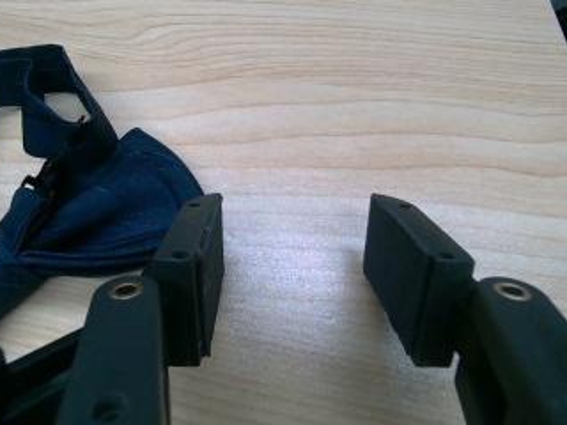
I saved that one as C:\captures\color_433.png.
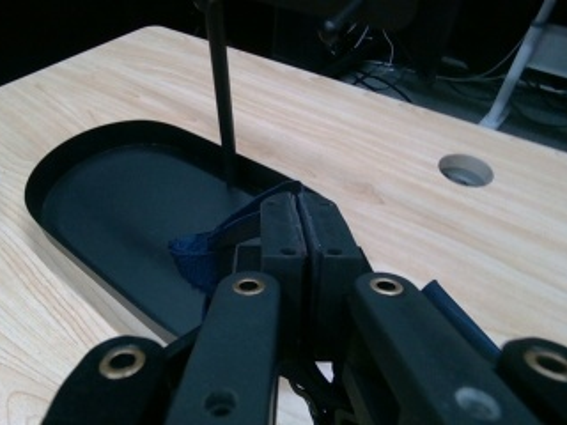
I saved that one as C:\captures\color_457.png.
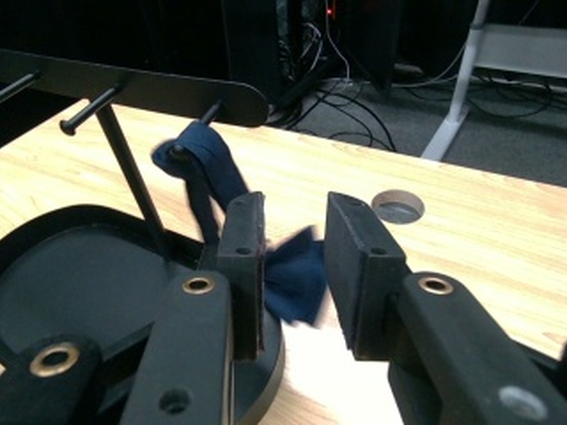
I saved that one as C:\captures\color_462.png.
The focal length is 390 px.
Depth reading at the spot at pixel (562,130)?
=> 154.5 centimeters
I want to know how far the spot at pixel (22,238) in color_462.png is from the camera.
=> 36.7 centimeters
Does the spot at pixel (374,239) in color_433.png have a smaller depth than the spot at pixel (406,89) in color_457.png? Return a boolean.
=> true
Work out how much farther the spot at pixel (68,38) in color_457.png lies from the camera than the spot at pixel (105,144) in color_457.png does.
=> 68.4 centimeters
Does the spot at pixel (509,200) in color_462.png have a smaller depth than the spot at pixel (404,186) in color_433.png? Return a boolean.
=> false
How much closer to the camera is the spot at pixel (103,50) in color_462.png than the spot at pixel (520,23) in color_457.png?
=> 30.9 centimeters
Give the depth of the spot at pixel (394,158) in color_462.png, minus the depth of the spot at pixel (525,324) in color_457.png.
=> 17.4 centimeters
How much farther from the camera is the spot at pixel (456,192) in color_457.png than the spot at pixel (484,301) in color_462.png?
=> 5.5 centimeters
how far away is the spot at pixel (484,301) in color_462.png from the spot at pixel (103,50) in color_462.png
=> 142.7 centimeters
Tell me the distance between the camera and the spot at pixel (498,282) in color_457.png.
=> 28.8 centimeters
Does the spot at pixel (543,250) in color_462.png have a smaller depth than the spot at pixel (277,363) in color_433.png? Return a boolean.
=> false
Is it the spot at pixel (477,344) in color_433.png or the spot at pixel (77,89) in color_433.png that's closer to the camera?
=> the spot at pixel (477,344) in color_433.png
